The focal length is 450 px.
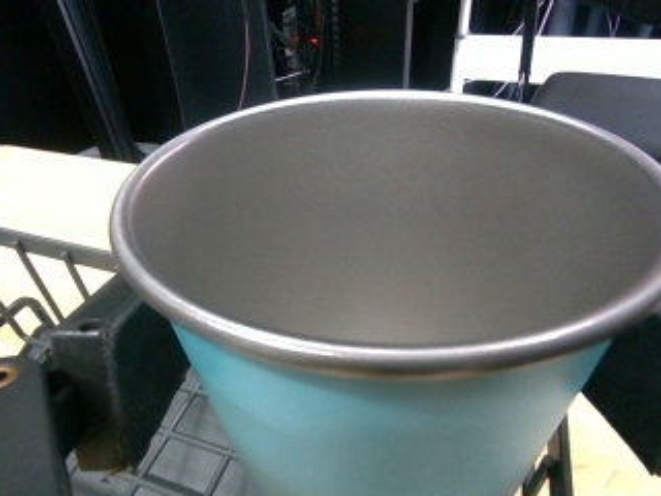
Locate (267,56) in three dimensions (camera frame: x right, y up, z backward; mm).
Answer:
(-194, 589, -1379)

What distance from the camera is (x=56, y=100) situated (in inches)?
50.77

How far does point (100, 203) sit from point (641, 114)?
38.12 inches

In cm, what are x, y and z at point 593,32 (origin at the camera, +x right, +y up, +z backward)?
(97.9, 80.3, -166.7)

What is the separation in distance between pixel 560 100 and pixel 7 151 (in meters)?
0.986

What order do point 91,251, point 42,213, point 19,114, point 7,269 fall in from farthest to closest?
point 19,114 > point 42,213 > point 7,269 > point 91,251

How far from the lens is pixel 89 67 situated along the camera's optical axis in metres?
1.239

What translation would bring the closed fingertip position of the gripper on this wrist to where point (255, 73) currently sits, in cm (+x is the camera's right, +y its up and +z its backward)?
(-23.9, 54.2, -126.0)

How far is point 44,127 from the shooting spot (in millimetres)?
1272

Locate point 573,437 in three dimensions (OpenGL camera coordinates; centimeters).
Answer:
(11.4, -8.9, -21.0)

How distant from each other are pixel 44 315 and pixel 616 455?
0.927 feet

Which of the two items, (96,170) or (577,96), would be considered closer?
(96,170)

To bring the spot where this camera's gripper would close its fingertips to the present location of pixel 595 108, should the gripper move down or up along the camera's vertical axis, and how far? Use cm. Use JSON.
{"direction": "up", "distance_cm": 28.9}

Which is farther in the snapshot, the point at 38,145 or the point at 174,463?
the point at 38,145

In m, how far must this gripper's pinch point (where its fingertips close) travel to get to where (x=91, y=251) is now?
0.122

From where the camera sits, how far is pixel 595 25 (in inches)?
65.17

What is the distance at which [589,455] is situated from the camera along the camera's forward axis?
20.3cm

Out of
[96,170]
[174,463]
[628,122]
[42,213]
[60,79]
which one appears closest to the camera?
[174,463]

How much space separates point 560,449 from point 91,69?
4.800ft

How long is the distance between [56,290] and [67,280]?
0.011 m

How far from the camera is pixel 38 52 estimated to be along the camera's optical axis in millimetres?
1213

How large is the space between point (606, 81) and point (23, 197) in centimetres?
114.4

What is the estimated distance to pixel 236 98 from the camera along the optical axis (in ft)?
4.510

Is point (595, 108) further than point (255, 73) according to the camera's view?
No

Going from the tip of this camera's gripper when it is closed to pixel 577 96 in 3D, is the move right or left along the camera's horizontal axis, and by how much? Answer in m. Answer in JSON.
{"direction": "right", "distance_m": 0.520}

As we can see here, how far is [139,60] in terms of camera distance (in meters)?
1.303

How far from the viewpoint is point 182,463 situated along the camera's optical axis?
204 millimetres
